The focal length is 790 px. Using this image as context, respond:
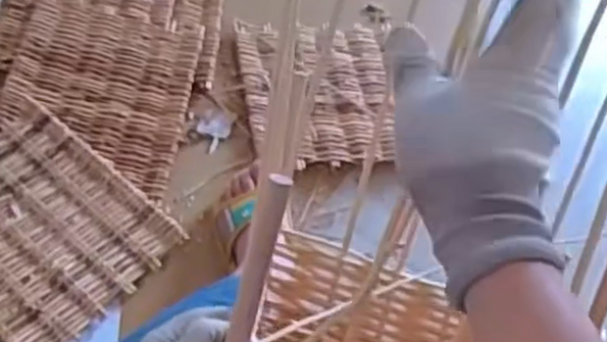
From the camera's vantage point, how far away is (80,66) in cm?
110.9

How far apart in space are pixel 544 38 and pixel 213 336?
242 mm

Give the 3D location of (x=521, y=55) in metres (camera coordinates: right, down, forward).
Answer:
(0.107, -0.058, 0.402)

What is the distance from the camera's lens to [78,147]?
1.028m

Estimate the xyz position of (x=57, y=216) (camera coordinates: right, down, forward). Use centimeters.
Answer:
(-31.4, 5.9, 97.9)

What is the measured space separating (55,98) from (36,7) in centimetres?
16.6

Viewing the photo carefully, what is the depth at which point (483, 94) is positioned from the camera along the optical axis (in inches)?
15.63

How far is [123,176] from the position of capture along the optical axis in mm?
1031

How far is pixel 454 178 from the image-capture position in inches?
15.53

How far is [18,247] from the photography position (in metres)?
0.945

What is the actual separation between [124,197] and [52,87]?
210 mm

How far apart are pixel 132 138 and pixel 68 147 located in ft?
0.299

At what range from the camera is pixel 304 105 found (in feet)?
3.652

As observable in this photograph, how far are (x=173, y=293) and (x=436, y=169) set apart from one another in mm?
655

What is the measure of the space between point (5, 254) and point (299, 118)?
434 mm

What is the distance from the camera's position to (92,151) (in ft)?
3.384

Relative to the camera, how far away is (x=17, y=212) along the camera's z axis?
969mm

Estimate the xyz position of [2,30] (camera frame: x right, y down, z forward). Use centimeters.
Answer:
(-44.9, -21.0, 112.2)
